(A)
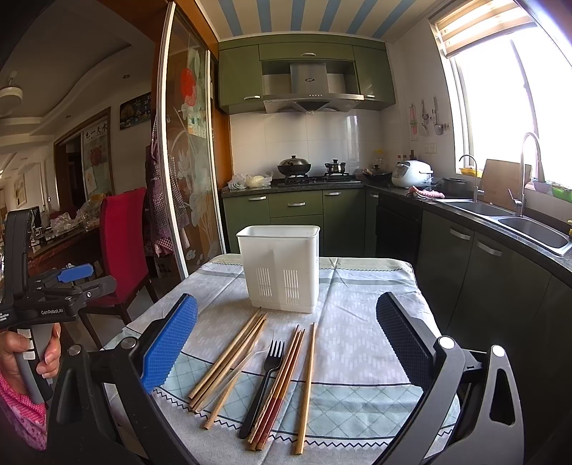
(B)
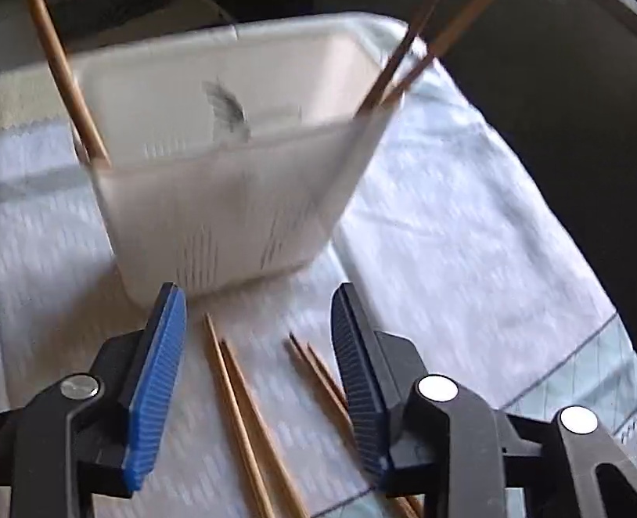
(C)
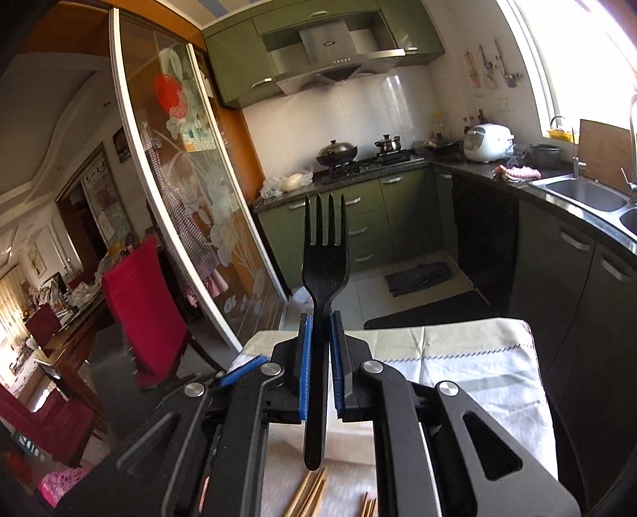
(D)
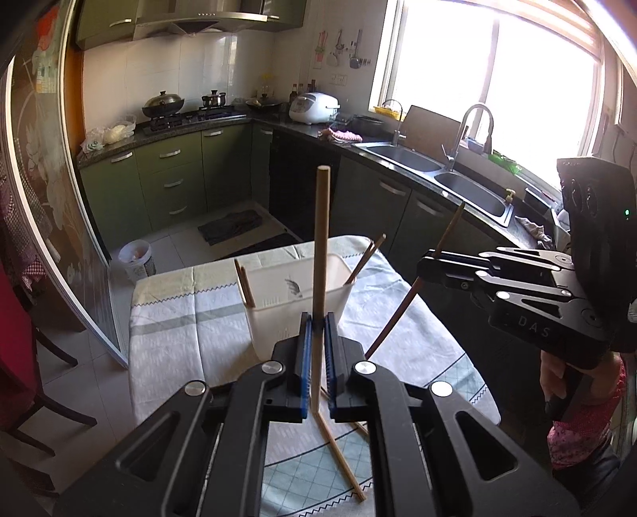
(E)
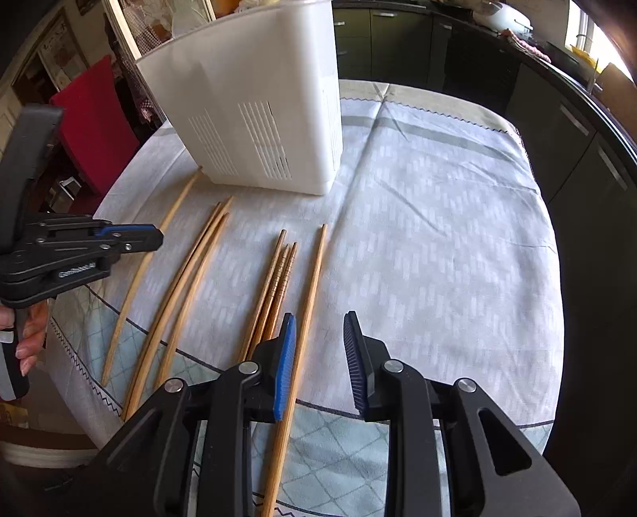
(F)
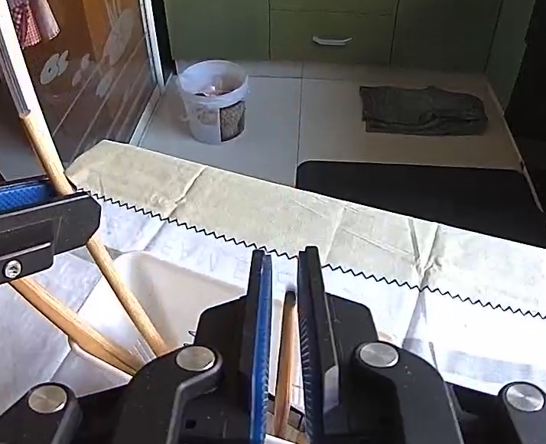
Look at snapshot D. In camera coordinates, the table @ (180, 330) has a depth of 38.2cm.
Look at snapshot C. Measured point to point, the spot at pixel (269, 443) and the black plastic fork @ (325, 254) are 34.7cm apart.
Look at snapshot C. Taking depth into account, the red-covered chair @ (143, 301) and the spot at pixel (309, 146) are 171.1cm apart.
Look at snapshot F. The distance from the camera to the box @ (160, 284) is 23.6cm.
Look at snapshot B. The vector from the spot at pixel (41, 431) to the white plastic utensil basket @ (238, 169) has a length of 14.3cm.
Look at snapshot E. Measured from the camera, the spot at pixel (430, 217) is 18.4cm away.
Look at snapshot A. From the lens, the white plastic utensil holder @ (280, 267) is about 38.1cm away.
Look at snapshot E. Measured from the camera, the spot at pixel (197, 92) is 12.2cm away.
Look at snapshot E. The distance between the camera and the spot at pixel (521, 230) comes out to 16.7cm.
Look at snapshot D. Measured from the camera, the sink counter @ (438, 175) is 98.6cm away.
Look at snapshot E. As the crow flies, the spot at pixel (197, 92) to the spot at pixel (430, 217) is 20.0cm.
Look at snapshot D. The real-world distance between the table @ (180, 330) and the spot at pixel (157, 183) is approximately 140.9cm.
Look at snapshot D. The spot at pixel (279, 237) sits 175.9cm from the camera.
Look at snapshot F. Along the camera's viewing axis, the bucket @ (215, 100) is 144.6cm out.
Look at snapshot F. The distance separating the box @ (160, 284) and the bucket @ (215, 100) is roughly 128.4cm.
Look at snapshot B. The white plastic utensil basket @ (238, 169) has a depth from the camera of 19.2cm.
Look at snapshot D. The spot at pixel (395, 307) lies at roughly 48.8cm from the camera.
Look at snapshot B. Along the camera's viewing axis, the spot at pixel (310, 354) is 30.9cm out.
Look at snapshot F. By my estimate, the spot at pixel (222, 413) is 7.7cm from the camera.
